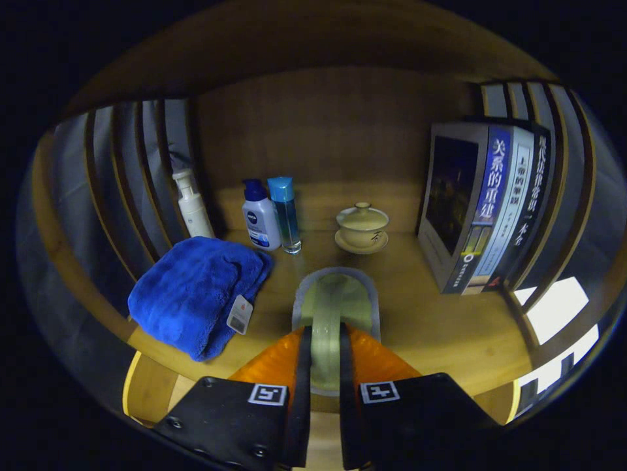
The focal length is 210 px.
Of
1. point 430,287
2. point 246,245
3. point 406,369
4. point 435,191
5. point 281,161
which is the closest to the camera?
point 406,369

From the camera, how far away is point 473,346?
0.16 meters

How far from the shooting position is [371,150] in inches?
13.03

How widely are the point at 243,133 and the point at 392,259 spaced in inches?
14.67

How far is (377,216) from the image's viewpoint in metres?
0.33

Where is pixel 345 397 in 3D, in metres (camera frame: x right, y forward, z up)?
(0.011, 0.055, -0.067)

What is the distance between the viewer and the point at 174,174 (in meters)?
0.29

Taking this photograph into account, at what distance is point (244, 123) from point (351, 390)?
0.43 meters

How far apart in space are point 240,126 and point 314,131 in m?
0.14

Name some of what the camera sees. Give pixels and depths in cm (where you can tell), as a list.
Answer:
- countertop (423, 314): 22.7 cm
- blue cap (253, 190): 32.5 cm
- clear blue bottle (286, 213)
- white pump bottle (191, 207): 33.0 cm
- blue towel (195, 294): 20.0 cm

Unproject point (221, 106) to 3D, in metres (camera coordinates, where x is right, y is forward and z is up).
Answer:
(-0.181, 0.312, 0.285)

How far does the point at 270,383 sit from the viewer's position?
67mm

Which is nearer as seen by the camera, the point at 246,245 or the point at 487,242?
the point at 487,242

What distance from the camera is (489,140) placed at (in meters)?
0.13

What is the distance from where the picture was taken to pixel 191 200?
0.33 metres

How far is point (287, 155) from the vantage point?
361 millimetres

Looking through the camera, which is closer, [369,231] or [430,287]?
[430,287]

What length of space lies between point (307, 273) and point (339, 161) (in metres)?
0.22
